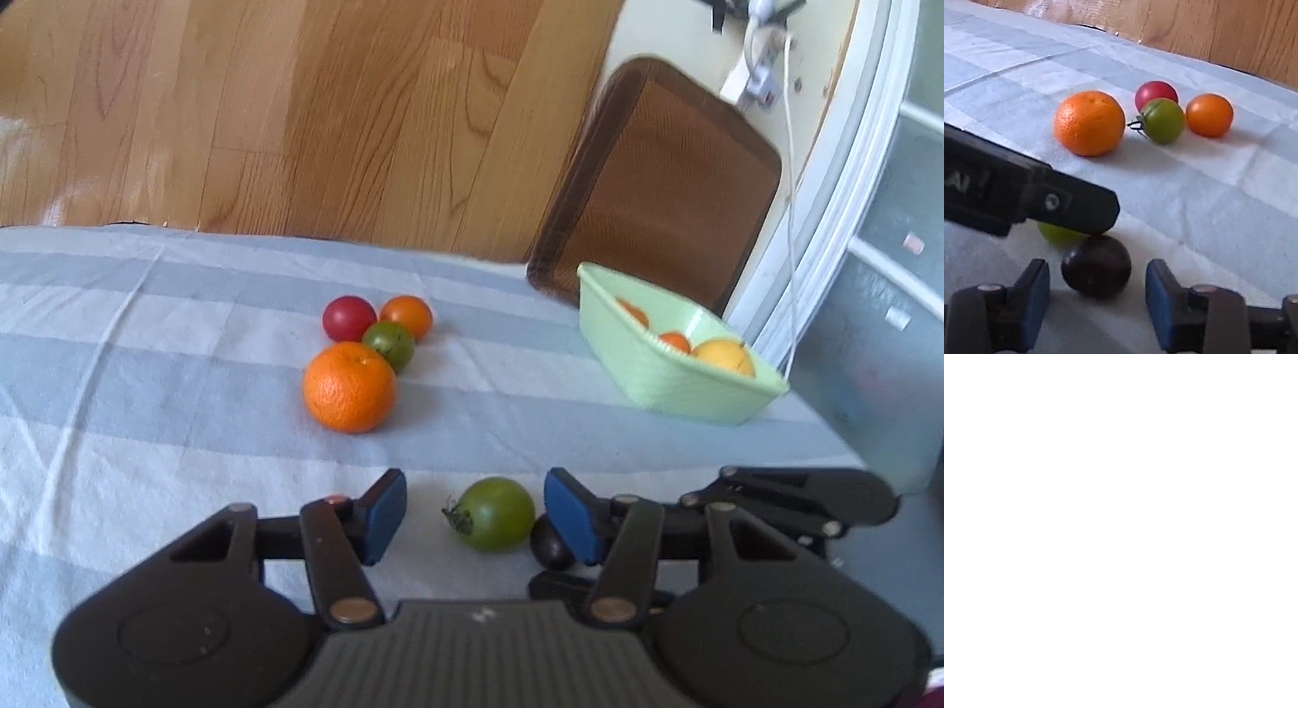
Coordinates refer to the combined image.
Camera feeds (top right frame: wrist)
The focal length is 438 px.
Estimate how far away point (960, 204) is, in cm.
10.9
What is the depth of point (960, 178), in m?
0.107
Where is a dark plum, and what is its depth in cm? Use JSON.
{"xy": [1097, 267], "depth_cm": 14.7}
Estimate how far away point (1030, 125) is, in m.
0.278
